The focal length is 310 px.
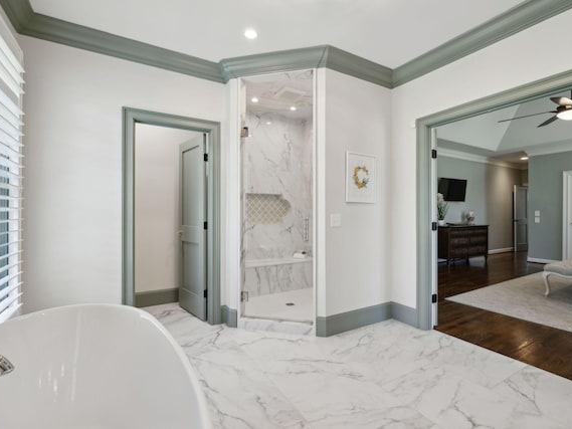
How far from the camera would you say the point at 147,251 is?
3.89 metres

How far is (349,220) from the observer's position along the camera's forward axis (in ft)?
10.1

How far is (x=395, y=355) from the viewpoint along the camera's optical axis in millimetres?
2552

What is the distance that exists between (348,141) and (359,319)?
1.81m

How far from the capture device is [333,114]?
2.97 metres

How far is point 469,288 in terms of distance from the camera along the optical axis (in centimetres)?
461

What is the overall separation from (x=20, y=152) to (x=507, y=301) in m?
5.30

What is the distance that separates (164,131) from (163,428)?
137 inches

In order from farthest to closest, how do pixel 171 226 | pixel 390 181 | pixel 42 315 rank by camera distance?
pixel 171 226, pixel 390 181, pixel 42 315

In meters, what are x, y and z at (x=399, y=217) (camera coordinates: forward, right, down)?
(3.30, 1.22, 0.03)

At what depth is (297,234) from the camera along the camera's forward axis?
16.9ft

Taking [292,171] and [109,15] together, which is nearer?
[109,15]

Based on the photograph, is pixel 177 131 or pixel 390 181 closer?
pixel 390 181

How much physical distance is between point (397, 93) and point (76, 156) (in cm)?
314

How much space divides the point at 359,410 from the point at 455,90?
272 cm

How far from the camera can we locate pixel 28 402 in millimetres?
1494

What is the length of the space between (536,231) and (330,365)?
7126mm

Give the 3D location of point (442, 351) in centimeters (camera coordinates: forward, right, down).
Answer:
(262, 134, 116)

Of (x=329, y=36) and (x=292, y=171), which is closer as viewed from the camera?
(x=329, y=36)

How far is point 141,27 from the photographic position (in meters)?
2.60

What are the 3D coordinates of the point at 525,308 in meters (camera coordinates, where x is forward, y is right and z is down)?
(3.63, 2.85, 1.12)

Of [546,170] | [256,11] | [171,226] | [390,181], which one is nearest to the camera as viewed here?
[256,11]

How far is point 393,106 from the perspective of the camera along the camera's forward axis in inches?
133
